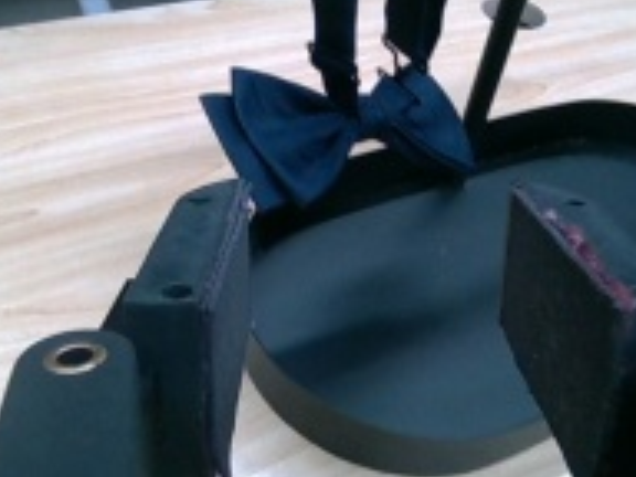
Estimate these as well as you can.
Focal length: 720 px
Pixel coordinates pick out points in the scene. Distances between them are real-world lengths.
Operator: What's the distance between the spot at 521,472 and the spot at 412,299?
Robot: 0.087 metres.
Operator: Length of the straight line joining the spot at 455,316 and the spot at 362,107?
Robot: 0.117 metres.
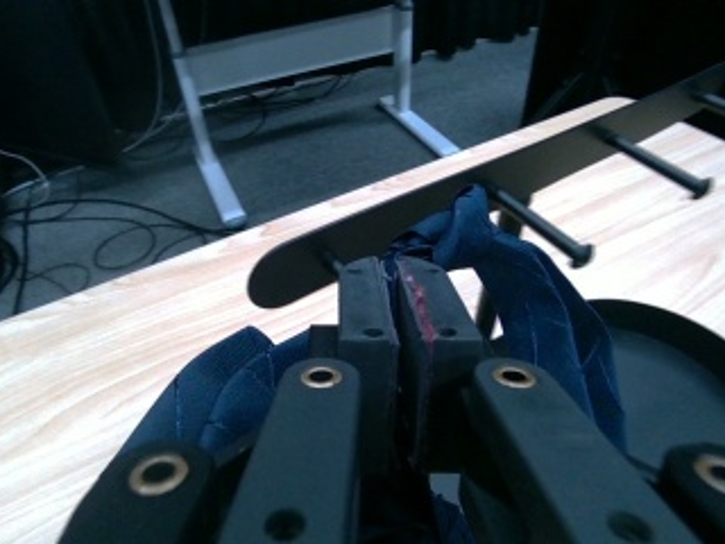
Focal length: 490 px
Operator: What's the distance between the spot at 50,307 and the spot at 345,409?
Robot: 0.409 metres.
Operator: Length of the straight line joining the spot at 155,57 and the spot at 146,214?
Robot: 0.534 metres.
